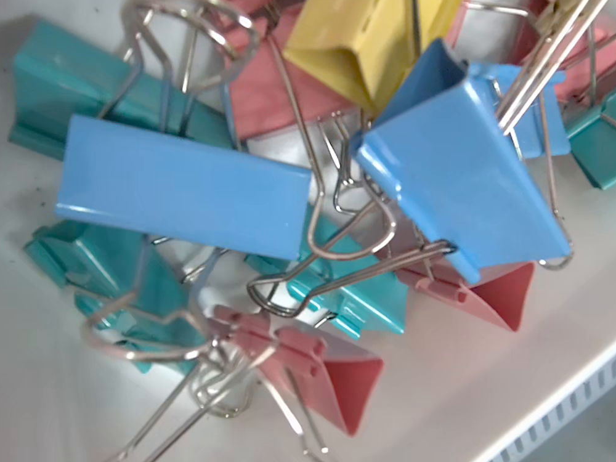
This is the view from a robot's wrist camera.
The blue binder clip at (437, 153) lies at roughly 7.7 cm from the camera.
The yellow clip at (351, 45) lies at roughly 7.2 cm from the camera.
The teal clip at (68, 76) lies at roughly 8.4 cm from the camera.
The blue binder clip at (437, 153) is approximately 2.4 cm in width.
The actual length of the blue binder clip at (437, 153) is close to 4.7 cm.
